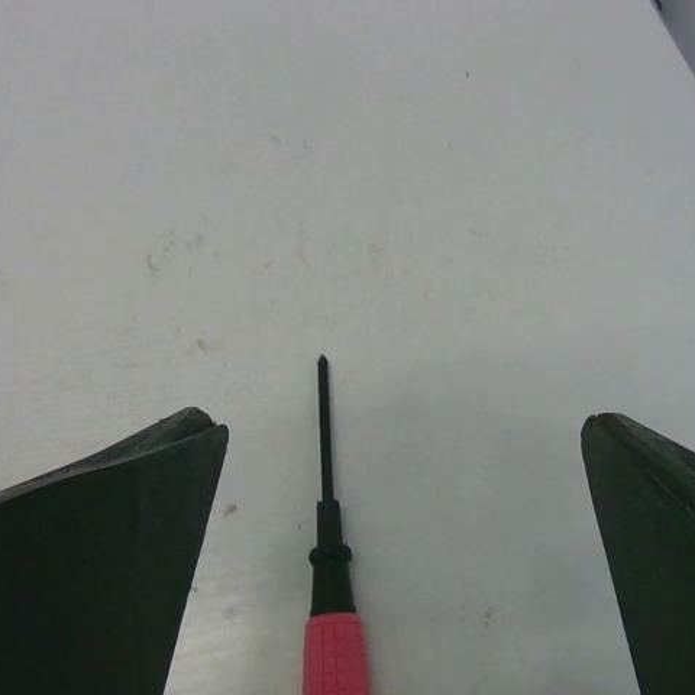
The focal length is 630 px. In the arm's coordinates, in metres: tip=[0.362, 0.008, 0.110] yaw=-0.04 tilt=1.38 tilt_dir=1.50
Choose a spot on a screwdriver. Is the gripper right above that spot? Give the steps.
Screwdriver: at (335, 647)
Going straight down, the gripper lands at: (370, 529)
Gap right in the image ≈ -0.011 m
Gap up in the image ≈ -0.042 m
Image right, in the arm's axes = (cos(yaw), sin(yaw)) = (cos(-0.04), sin(-0.04)) = (0.999, -0.040)
Image up, in the arm's axes = (-sin(yaw), cos(yaw)) = (0.040, 0.999)
Move = gap right × image right + gap up × image up = -0.011 × (0.999, -0.040) + (-0.042) × (0.040, 0.999) = (-0.013, -0.042) m
Target = tip + move = (0.362, 0.008) + (-0.013, -0.042) = (0.349, -0.034) m
Length of the move = √((-0.013)² + (-0.042)²) = 0.044 m
Lined up (within 0.02 m)? 0.044 ≥ 0.02, so no
